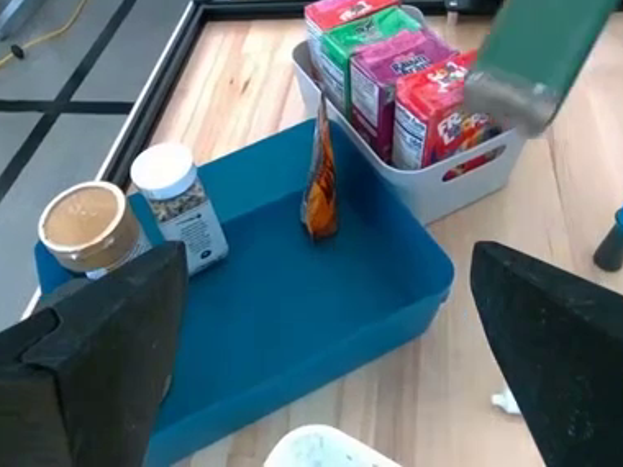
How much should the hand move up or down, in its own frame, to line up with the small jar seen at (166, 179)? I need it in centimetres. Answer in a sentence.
The up/down offset of the small jar seen at (166, 179) from the tool axis, in the gripper's own frame, is 7.0 centimetres down.
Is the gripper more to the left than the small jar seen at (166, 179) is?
no
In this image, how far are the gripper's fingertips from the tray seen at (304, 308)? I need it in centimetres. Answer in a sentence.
From the end effector fingertips to the tray seen at (304, 308) it is 30.6 centimetres.
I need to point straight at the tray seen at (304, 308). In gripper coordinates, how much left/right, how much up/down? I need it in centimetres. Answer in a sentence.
In gripper coordinates, pointing the fingers straight at the tray seen at (304, 308) calls for a shift of 0.3 centimetres right and 17.7 centimetres down.
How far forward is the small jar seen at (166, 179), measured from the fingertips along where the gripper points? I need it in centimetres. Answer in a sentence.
The forward distance from the fingertips along the gripper's axis to the small jar seen at (166, 179) is 24.4 centimetres.
